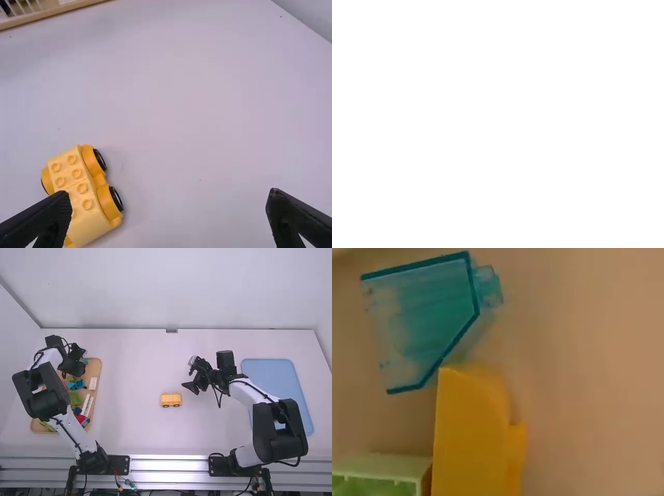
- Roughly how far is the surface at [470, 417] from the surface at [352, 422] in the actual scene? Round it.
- It's about 6 cm.
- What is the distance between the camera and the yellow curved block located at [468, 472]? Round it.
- Estimated at 10 cm.
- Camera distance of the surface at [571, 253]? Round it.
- Depth: 12 cm.
